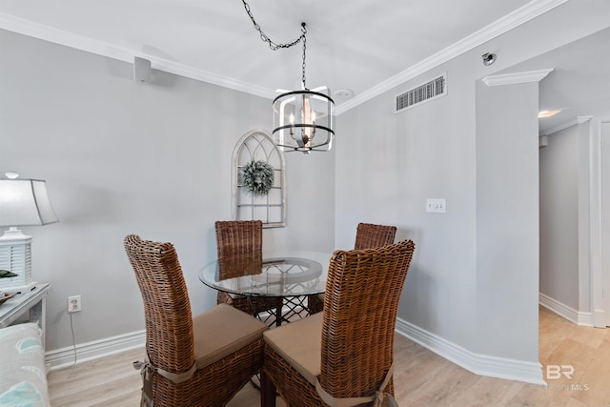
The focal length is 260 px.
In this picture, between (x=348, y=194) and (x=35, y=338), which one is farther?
(x=348, y=194)

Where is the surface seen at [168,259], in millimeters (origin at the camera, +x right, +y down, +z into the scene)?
(-544, 224, 1016)

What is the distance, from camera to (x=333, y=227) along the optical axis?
333 cm

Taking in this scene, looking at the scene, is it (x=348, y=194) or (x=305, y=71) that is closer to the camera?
(x=305, y=71)

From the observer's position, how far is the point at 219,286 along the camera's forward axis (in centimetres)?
154

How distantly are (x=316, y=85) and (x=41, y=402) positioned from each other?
2.78 metres

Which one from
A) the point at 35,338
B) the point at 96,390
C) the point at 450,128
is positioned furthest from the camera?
the point at 450,128

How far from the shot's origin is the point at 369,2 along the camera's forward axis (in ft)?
5.18

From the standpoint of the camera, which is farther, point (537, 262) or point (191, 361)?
point (537, 262)

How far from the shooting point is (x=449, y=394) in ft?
5.40

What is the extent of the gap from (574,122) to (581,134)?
0.15 metres

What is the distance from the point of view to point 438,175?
2.16m

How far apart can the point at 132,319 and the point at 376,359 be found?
209 centimetres

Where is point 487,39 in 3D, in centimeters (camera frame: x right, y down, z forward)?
(131, -117, 183)

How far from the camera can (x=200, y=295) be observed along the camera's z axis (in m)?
2.44

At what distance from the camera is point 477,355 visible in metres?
1.88

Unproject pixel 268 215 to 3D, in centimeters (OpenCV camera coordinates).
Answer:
(-40, 14, 281)

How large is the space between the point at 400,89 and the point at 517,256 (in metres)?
1.73

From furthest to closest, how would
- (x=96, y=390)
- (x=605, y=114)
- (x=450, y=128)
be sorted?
(x=605, y=114) > (x=450, y=128) > (x=96, y=390)

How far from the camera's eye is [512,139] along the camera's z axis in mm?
1811

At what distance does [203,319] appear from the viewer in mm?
1533

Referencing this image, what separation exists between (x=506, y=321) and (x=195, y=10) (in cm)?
303

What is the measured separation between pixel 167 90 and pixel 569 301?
457cm
